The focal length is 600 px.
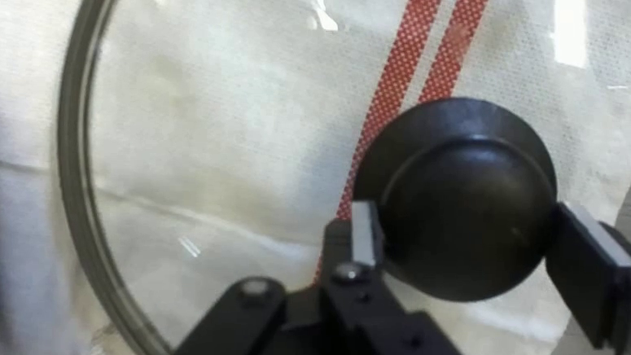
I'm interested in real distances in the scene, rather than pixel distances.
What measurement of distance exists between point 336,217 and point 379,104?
0.041m

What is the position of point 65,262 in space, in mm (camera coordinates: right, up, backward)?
(-86, -30, -213)

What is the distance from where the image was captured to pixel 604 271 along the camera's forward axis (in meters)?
0.131

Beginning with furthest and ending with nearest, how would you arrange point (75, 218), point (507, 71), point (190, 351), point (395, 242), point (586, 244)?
1. point (75, 218)
2. point (507, 71)
3. point (395, 242)
4. point (586, 244)
5. point (190, 351)

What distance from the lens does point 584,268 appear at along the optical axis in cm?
14.2

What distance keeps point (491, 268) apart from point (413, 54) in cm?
7.2

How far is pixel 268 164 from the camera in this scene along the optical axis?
20.1 centimetres

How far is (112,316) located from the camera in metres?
0.213

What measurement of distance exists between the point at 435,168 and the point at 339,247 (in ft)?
0.110

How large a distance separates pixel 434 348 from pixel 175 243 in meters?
0.133

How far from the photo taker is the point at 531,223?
0.155 meters

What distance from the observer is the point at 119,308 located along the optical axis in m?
0.213

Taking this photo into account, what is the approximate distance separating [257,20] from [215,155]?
0.046m

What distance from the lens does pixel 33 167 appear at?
0.678 ft

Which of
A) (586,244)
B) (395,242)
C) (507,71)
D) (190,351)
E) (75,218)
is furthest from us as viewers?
(75,218)

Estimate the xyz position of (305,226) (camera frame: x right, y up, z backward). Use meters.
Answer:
(-0.003, -0.017, -0.205)

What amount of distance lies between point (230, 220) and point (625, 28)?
14.3 centimetres

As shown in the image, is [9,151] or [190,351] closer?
[190,351]

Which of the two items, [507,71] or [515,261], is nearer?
[515,261]

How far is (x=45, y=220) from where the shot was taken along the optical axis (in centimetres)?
21.0

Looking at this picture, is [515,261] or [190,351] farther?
[515,261]

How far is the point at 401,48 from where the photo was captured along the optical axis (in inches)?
7.42

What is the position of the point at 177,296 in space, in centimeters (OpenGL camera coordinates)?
(-4.8, -4.2, -21.3)
